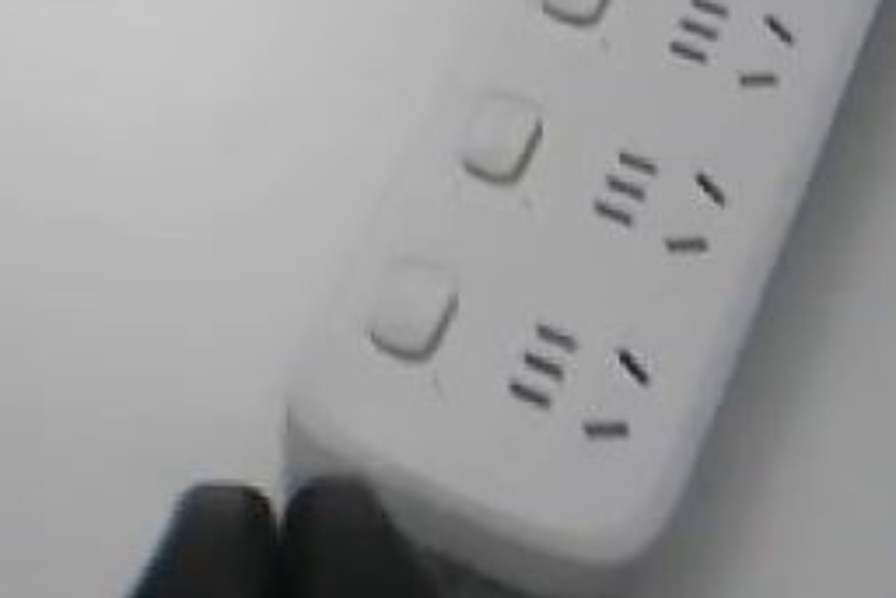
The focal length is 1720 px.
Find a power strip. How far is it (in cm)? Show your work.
Pixel: (523, 347)
Edges: (495, 1), (814, 160)
Span in pixels = √((814 − 495)² + (160 − 1)²) = 356 px
Physical span ≈ 7.0 cm
Depth = focal length × physical span / span in pixels = 1720 × 7.0 / 356 = 33.8 cm
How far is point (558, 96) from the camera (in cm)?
33.7
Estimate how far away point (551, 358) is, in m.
0.308
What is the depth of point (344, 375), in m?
0.306
